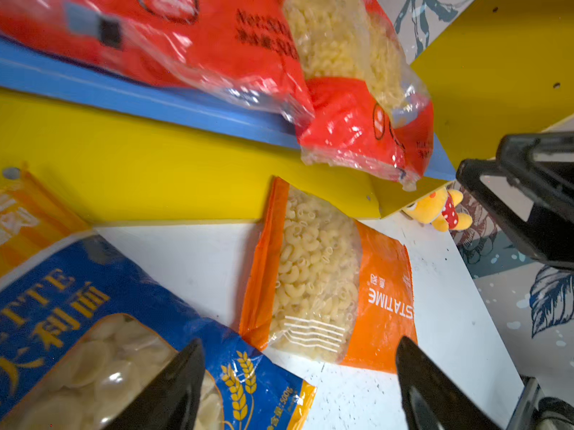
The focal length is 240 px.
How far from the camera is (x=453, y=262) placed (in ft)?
1.775

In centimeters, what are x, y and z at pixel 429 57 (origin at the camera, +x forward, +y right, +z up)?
(36.7, 22.7, 23.3)

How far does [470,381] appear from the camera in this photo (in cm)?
39.4

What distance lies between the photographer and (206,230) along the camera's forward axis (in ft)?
0.847

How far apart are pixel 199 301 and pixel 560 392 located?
0.770m

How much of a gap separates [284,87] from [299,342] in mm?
209

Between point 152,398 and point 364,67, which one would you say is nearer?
point 152,398

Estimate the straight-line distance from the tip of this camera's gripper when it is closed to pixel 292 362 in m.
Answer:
0.181

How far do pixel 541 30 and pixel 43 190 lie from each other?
20.01 inches

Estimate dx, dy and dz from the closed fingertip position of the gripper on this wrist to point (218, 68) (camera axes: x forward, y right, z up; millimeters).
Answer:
(2, -31, 103)

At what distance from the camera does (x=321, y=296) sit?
0.826 feet

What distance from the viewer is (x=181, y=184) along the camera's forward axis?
0.828ft

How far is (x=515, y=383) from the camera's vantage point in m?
0.471

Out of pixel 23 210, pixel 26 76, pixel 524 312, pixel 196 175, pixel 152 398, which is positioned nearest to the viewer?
pixel 152 398

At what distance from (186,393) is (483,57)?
18.04 inches

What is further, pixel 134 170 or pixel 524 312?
pixel 524 312

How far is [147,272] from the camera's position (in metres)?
0.215

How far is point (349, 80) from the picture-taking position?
14.7cm

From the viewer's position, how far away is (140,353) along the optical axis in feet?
0.511

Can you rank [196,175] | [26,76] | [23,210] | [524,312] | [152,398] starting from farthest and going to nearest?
1. [524,312]
2. [196,175]
3. [23,210]
4. [26,76]
5. [152,398]

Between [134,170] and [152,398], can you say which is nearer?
[152,398]

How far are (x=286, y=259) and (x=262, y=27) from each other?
0.192 metres

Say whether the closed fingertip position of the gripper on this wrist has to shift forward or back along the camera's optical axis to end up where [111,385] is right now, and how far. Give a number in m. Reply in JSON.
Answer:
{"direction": "forward", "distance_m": 0.048}

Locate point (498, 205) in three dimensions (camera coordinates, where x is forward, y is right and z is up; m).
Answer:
(0.161, 0.147, 0.006)

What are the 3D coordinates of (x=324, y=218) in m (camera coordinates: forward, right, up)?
(0.296, 0.047, -0.004)

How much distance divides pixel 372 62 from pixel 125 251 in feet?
0.832

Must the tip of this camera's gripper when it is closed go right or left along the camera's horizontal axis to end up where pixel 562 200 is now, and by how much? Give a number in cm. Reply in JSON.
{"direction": "right", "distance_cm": 13.4}
